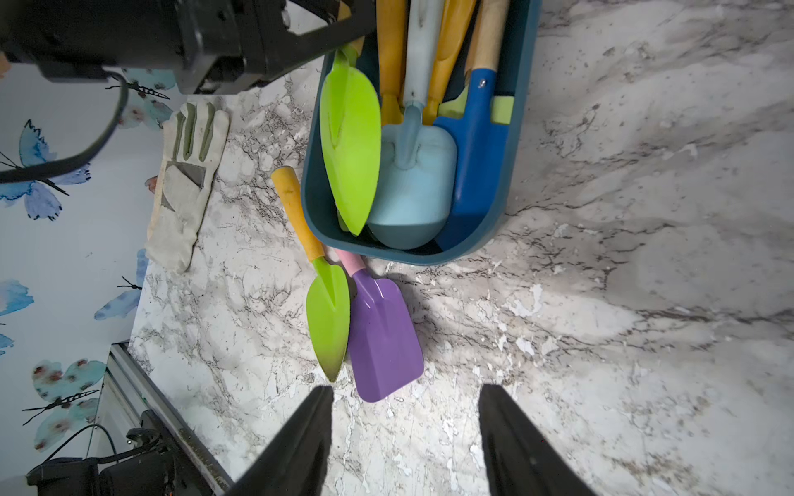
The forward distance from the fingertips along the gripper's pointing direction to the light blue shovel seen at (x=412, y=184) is 13.8 centimetres.
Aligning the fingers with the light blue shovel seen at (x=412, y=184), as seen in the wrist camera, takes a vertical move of 3.5 centimetres up.
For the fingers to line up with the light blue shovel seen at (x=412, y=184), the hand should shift 0.9 centimetres to the right.
